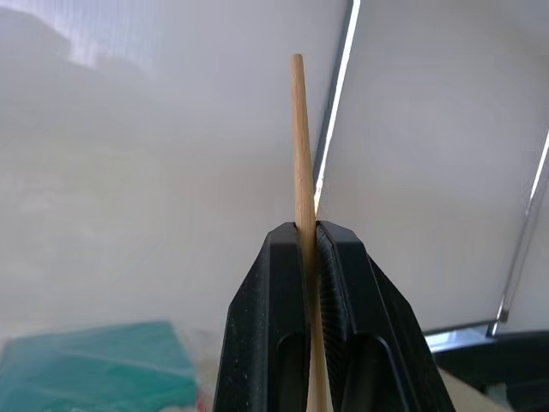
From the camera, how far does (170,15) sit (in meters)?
0.48

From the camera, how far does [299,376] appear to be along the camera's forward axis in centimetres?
6.1

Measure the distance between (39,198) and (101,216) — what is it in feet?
0.26

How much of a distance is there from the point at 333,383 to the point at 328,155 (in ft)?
2.15

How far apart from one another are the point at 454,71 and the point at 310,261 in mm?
902

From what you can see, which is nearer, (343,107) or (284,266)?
(284,266)

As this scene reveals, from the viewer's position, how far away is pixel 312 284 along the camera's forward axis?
0.278 feet

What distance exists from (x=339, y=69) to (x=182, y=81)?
0.32 meters

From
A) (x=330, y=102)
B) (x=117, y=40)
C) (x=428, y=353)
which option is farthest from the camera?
(x=330, y=102)

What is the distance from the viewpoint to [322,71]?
2.125 ft

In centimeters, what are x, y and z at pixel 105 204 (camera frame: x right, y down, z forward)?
(-24.4, -0.3, 48.9)

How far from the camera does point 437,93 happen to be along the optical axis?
0.80 metres

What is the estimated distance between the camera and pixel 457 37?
792 mm

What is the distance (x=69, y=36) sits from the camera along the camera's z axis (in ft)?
1.41

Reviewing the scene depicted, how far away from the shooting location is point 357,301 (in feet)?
0.21

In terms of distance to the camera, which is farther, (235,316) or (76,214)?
(76,214)

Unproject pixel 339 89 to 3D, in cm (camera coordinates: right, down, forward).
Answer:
(13.0, -23.4, 67.4)

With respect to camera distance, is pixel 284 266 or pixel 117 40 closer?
pixel 284 266

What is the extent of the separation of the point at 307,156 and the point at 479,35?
0.94 meters

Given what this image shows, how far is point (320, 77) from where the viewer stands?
2.127 feet

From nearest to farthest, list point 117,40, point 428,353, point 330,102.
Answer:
point 428,353 → point 117,40 → point 330,102

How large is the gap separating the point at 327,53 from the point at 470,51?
1.375 feet

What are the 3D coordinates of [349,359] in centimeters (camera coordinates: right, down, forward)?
(1.4, 2.8, 6.2)
